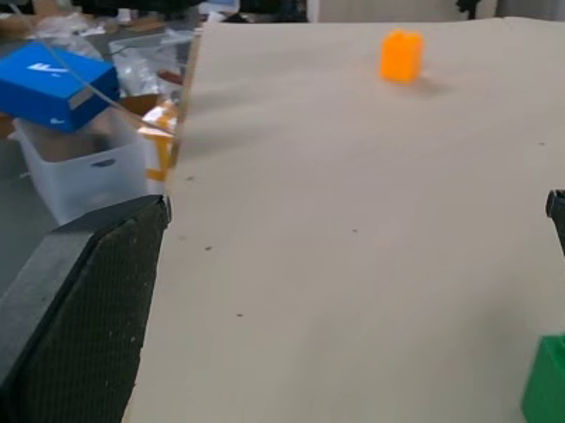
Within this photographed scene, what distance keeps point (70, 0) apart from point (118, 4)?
0.03 metres

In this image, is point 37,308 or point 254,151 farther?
point 254,151

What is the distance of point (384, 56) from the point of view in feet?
1.66

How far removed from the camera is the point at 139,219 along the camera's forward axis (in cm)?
9.3

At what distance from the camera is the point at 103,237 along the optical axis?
8.0 cm

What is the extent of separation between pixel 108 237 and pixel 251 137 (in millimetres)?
352

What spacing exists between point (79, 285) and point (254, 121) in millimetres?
389

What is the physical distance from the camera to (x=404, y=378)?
24.0cm

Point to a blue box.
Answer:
(42, 84)

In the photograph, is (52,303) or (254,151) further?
(254,151)

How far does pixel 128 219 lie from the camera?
3.54 inches

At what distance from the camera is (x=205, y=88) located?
1.645 feet

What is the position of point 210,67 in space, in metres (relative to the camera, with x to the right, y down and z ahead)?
(-0.070, -0.142, 0.544)

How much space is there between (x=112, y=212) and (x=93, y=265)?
0.73 inches

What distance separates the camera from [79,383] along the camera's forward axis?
0.07m

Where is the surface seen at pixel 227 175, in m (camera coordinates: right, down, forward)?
(-0.037, -0.025, 0.382)

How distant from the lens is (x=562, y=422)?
0.596 feet
